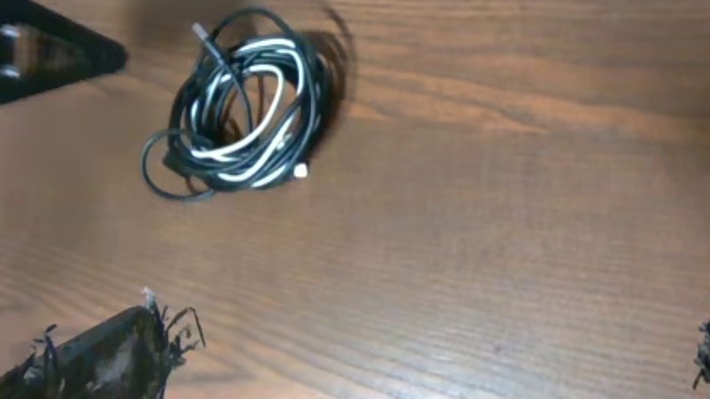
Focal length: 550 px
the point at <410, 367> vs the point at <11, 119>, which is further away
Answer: the point at <11, 119>
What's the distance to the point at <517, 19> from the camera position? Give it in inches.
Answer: 14 in
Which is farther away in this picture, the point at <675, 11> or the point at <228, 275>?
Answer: the point at <228, 275>
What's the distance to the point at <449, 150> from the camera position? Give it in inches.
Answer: 14 in
